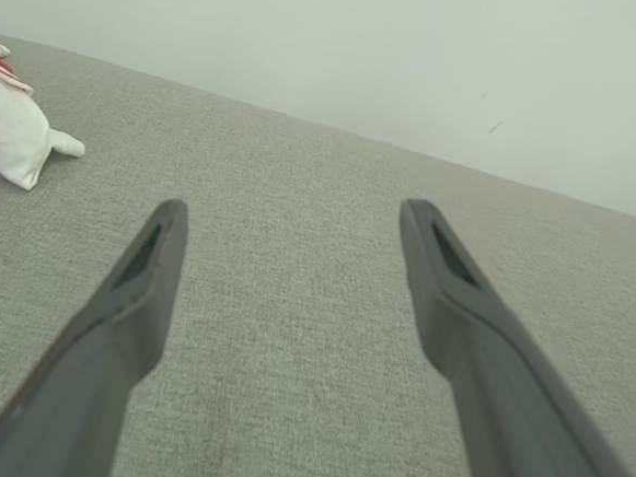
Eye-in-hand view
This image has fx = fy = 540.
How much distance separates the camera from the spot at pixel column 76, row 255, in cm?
About 22.3 centimetres.

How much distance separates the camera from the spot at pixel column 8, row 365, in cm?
About 18.0 centimetres.

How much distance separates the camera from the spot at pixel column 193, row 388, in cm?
About 19.8 centimetres.

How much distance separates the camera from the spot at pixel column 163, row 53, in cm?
About 55.4 centimetres.

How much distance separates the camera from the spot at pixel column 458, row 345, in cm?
About 8.1 centimetres.

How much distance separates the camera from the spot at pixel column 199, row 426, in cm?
About 19.0 centimetres.

